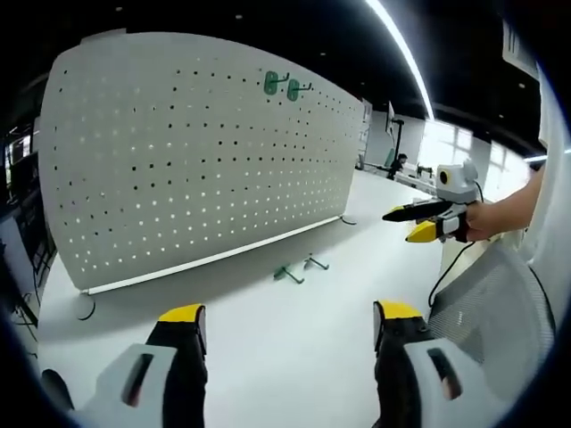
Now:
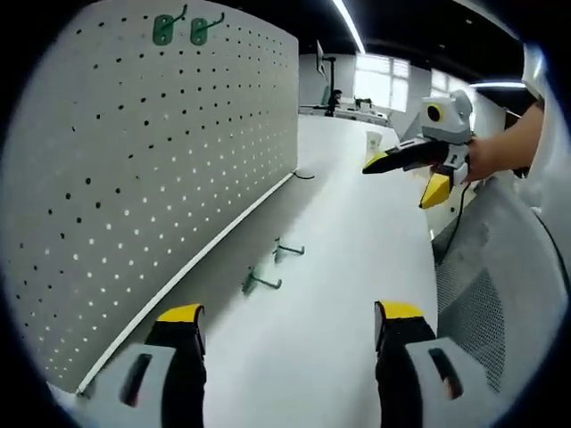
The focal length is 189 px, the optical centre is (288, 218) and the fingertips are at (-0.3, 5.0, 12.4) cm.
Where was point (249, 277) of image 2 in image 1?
[282, 269]
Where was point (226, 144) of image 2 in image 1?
[290, 176]
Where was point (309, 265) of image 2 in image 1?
[330, 277]
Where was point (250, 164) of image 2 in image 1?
[300, 198]
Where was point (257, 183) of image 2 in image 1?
[302, 215]
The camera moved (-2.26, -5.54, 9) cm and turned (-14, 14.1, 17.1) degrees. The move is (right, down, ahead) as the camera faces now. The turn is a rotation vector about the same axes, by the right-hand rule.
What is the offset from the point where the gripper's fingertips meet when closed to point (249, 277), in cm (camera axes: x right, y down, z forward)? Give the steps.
Match in image 1: (282, 269)
Lens distortion: small
Without the rotation = (282, 269) rotated by (14, -14.1, -17.1) degrees = (244, 229)
Shift in y = 229 - 277 = -48 px
Pixels from centre = 229 - 218 = 11 px
Depth = (focal length × move down - pixels from centre × move ahead) / shift = (189 × (-5.54) - 11 × 9) / (-48) = (-1047.06 - 99) / (-48) = -1146.06 / (-48) = 23.9 cm
Right of the camera ≈ -5.2 cm
Down from the camera ≈ 7.9 cm
From the fingertips = (right, down, depth) - fingertips = (-5.2, 7.9, 23.9) - (-0.3, 5.0, 12.4) = (-4.9, 2.9, 11.5) cm
Between the fingers? no
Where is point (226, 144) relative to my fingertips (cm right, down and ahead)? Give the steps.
Match in image 1: (290, 176)
Lens distortion: too large to triangulate
Estimated depth ≈ 25.0 cm
Right of the camera ≈ -9.1 cm
Down from the camera ≈ -10.8 cm
From the fingertips = (right, down, depth) - fingertips = (-9.1, -10.8, 25.0) - (-0.3, 5.0, 12.4) = (-8.8, -15.8, 12.6) cm
Between the fingers? no
